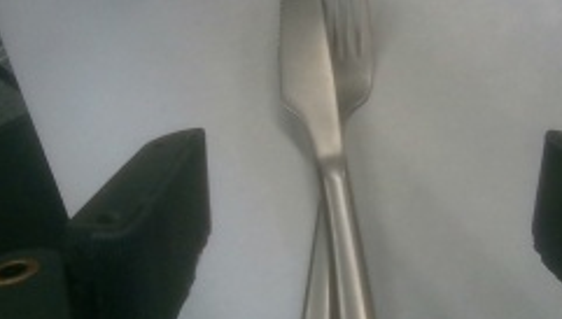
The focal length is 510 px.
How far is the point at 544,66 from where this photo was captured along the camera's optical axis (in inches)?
7.31

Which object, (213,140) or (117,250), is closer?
(117,250)

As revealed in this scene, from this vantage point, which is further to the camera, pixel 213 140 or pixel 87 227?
pixel 213 140

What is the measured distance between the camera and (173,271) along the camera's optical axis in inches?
3.29

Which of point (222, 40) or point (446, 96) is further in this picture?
point (222, 40)

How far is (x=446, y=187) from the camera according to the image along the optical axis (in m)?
0.175

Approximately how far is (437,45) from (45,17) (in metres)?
0.202

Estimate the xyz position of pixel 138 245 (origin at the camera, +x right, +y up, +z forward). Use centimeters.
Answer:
(-1.8, -1.1, 6.9)

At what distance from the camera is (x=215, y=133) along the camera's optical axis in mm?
210

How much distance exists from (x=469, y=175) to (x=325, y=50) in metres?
0.071

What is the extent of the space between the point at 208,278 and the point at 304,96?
7.3 centimetres

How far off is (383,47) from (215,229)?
0.101 m

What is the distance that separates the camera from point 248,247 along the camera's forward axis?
184 mm

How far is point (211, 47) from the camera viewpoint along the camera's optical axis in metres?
0.234

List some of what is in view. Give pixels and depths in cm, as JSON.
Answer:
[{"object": "knife", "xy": [315, 80], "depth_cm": 18.8}]

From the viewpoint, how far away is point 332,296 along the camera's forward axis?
16.1 centimetres

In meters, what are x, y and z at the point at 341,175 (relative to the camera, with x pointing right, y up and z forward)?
(0.021, -0.005, 0.173)

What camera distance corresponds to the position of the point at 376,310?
163 millimetres
